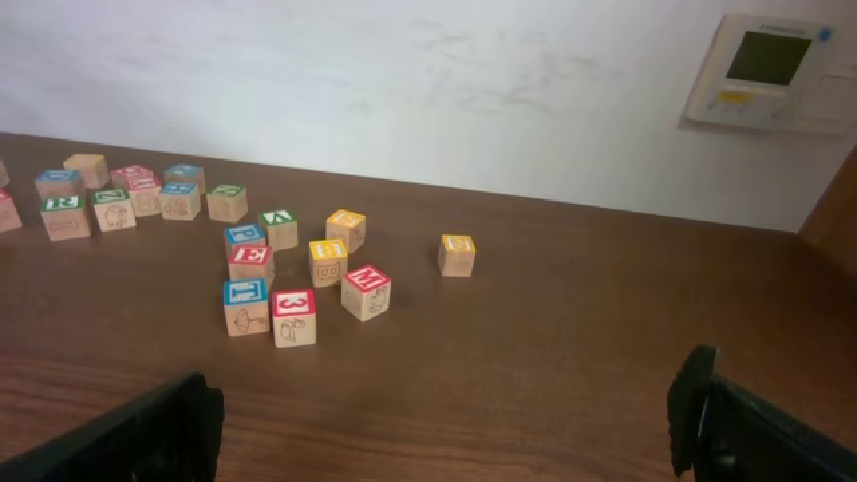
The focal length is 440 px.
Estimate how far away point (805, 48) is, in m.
0.52
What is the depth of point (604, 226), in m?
0.58
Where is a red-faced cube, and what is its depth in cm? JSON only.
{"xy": [251, 261], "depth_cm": 36.4}
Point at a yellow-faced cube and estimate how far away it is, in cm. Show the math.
Pixel: (457, 256)
Endpoints: (456, 234), (456, 276)
Apparent span = 276 − 234 = 42 px
Actual span ≈ 4.1 cm
Depth = focal length × actual span / apparent span = 440 × 4.1 / 42 = 43.0 cm
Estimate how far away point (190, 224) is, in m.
0.46
